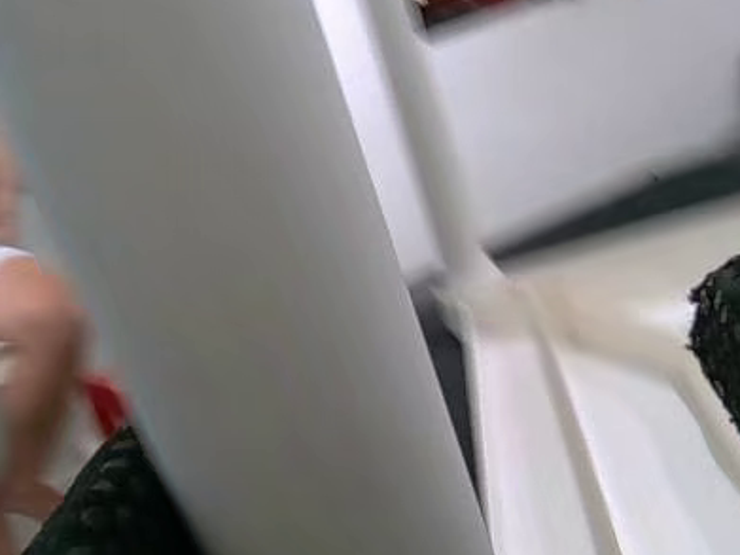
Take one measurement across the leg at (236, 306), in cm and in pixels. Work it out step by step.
True size: about 2.7 cm
Edges: (116, 364), (388, 234)
Apparent size = sqrt((388 - 116)^2 + (364 - 234)^2) = 301 px
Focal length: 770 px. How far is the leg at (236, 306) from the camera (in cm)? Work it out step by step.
Depth = focal length * true size / apparent size = 770 * 2.7 / 301 = 6.9 cm
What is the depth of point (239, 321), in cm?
6.5
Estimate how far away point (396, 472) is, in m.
0.07
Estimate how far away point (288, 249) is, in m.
0.07
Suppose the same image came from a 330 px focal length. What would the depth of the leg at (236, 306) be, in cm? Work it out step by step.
Depth = focal length * true size / apparent size = 330 * 2.7 / 301 = 3.0 cm
